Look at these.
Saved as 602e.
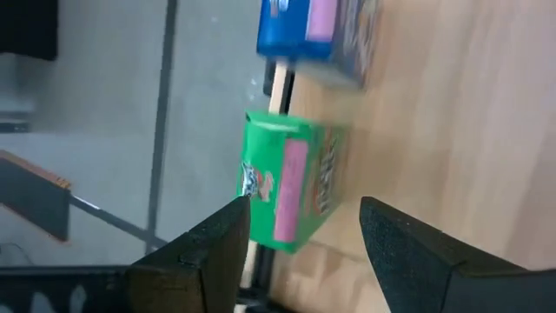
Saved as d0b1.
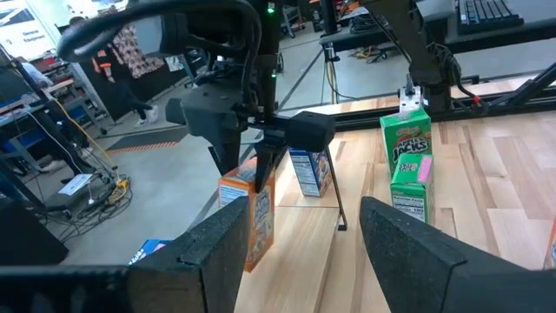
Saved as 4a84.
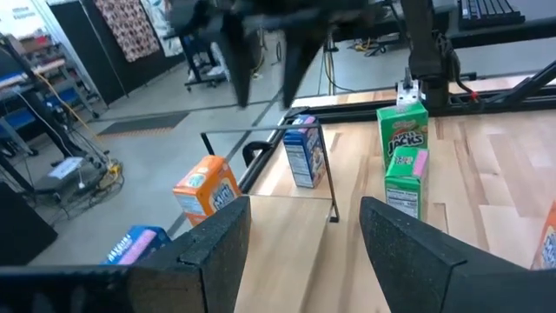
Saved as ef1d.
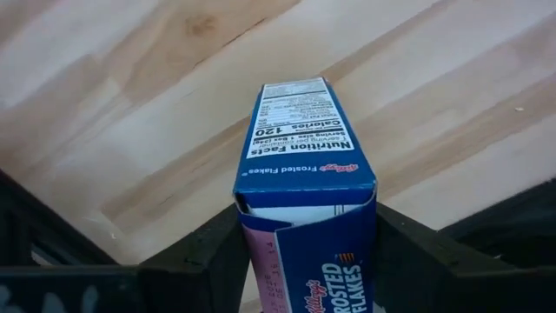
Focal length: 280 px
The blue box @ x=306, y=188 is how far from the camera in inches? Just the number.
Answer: 3.1
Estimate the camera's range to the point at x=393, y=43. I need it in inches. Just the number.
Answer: 7.4
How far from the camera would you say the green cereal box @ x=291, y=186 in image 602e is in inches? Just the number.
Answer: 5.7
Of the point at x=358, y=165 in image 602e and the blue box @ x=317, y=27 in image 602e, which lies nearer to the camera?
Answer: blue box @ x=317, y=27 in image 602e
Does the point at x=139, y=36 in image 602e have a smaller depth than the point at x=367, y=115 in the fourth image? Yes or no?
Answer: No
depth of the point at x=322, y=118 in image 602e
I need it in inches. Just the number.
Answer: 10.2
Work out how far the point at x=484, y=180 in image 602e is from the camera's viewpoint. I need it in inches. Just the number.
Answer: 8.3
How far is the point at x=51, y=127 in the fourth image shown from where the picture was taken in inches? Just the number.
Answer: 7.5
